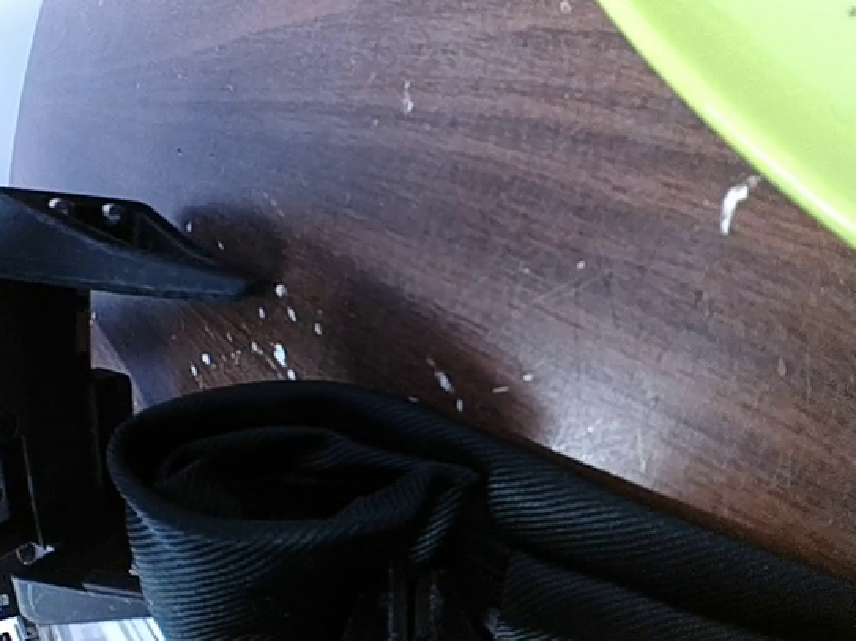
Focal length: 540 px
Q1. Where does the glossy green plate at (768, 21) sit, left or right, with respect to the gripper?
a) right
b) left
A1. a)

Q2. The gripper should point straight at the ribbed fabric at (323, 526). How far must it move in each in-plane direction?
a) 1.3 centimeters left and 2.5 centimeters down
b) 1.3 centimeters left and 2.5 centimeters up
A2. b)

